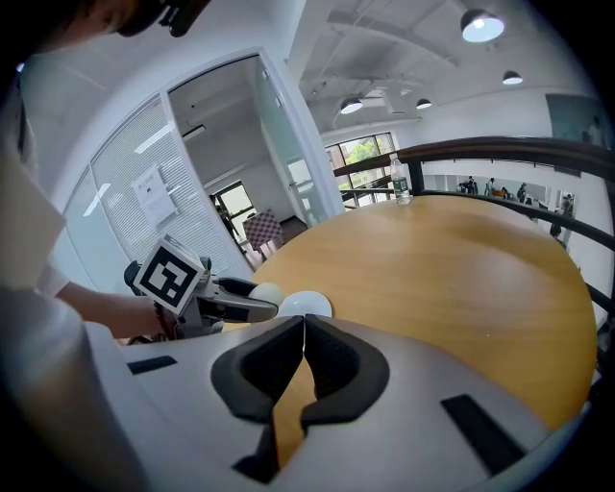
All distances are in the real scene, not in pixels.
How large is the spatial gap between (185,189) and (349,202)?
4.063 metres

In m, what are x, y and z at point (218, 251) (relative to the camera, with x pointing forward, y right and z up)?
(1.167, -0.779, -0.074)

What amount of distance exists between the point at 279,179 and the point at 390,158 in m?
3.747

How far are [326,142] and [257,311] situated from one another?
4924 millimetres

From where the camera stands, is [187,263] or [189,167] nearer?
[187,263]

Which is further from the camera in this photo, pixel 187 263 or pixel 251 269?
pixel 251 269

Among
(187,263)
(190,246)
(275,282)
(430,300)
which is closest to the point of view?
(187,263)

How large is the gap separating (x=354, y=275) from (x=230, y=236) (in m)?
1.143

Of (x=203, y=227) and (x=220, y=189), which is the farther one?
(x=220, y=189)

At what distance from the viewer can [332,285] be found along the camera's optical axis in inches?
13.46

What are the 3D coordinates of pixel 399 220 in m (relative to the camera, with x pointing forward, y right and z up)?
(0.475, 0.338, 0.082)

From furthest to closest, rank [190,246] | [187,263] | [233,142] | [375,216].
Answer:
[233,142] → [190,246] → [375,216] → [187,263]

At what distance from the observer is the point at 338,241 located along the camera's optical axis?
0.528 m

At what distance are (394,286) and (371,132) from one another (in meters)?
5.809

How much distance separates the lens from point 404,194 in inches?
21.32

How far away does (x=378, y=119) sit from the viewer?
374.7 centimetres

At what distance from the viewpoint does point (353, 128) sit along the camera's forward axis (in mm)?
3714

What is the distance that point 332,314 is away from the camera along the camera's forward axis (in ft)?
0.889

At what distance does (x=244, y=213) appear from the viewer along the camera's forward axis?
3.893 meters

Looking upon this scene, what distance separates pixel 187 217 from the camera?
1.012m

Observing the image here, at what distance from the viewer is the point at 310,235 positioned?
0.688 metres

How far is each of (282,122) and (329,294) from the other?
1.546 m

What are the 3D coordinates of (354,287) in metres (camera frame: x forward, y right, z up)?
(0.310, 0.106, -0.101)
